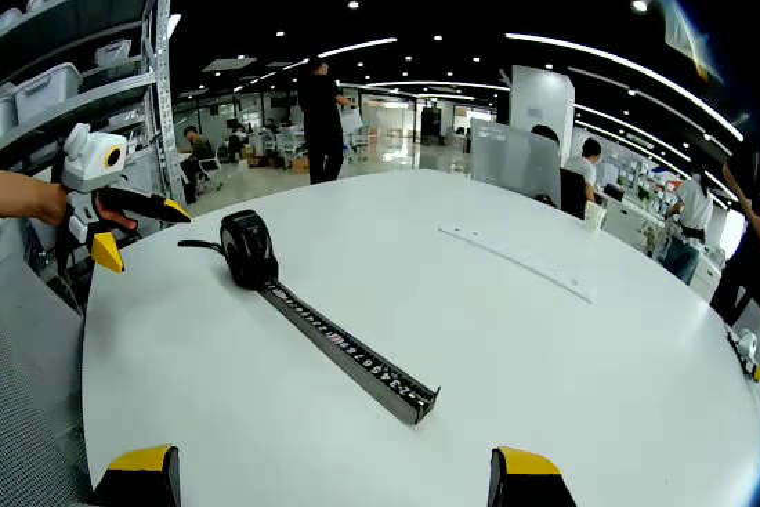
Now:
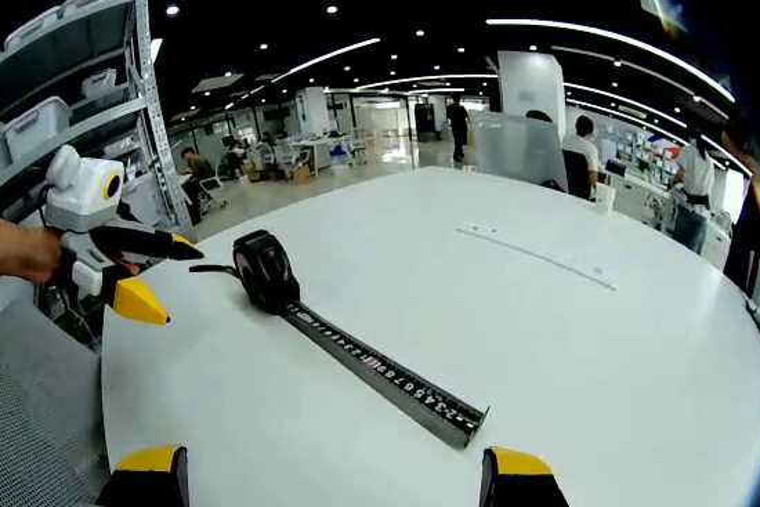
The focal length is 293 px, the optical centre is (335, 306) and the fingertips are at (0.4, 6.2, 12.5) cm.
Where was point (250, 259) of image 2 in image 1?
[235, 235]
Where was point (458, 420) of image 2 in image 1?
[410, 397]
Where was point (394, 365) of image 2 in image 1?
[356, 342]
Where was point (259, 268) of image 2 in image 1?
[242, 245]
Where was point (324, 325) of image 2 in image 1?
[296, 302]
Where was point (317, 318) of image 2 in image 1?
[290, 296]
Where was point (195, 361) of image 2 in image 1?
[174, 327]
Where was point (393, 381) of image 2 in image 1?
[353, 357]
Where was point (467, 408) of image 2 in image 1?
[419, 387]
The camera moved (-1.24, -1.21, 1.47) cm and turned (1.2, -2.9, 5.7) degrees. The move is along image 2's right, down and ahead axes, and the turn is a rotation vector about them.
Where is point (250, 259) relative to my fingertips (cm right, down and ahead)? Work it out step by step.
Same point in image 1: (235, 235)
Lens distortion: small
Without the rotation = (235, 235) rotated by (-1.2, 2.9, -5.7) degrees = (246, 252)
Shift in y = 252 − 259 = -7 px, too small to triangulate
Estimated depth ≈ 31.0 cm
Right of the camera ≈ -9.3 cm
Down from the camera ≈ -5.2 cm
From the fingertips = (right, down, depth) − fingertips = (-9.3, -5.2, 31.0) − (0.4, 6.2, 12.5) = (-9.7, -11.4, 18.5) cm
Is that point where the fingertips would close? no
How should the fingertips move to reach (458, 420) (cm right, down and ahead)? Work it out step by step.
Same point in image 1: (410, 397)
Lens distortion: too large to triangulate
Estimated depth ≈ 17.1 cm
Right of the camera ≈ 8.1 cm
Down from the camera ≈ 7.5 cm
From the fingertips = (right, down, depth) − fingertips = (8.1, 7.5, 17.1) − (0.4, 6.2, 12.5) = (7.7, 1.3, 4.6) cm
Is that point where the fingertips would close? no
